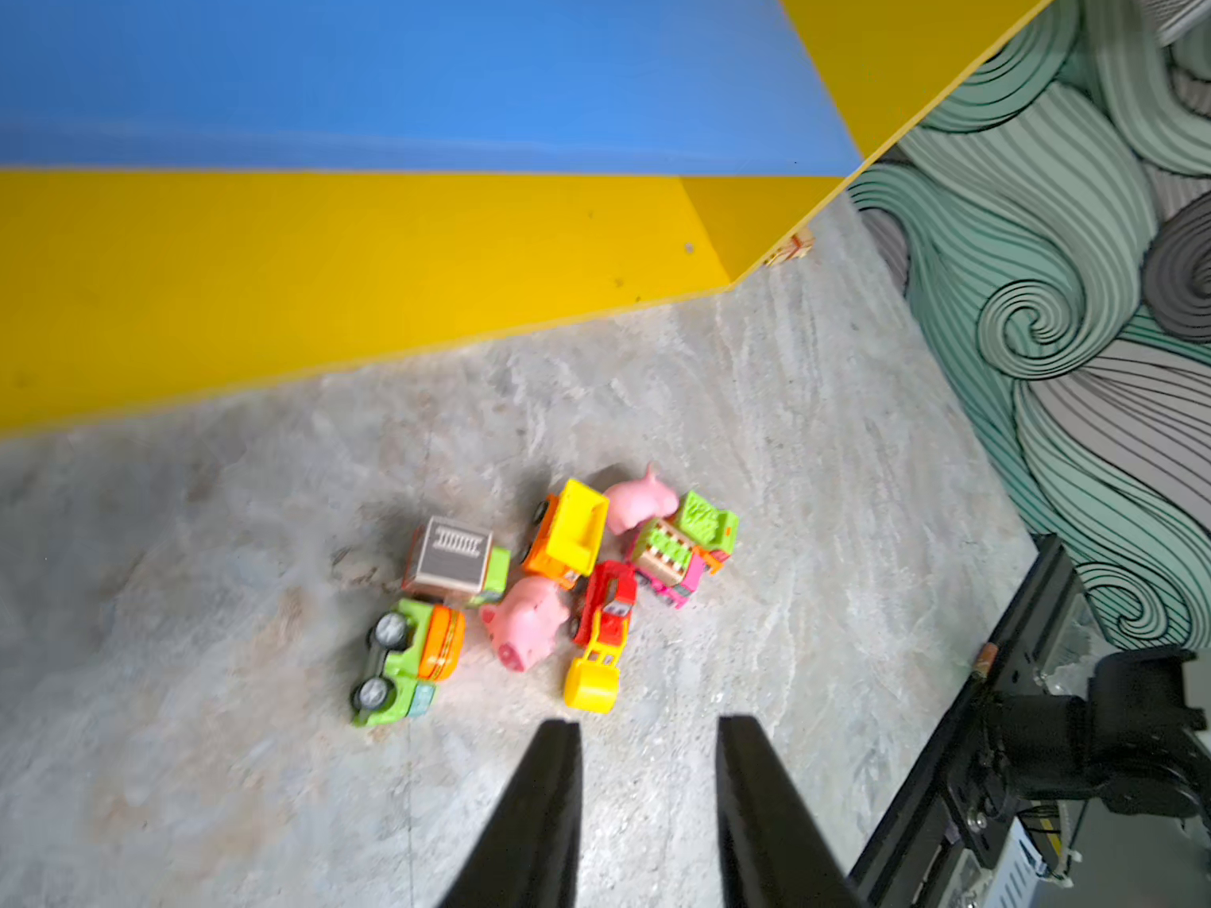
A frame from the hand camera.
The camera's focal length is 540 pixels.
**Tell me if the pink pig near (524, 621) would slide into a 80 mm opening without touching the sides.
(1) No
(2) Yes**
(2)

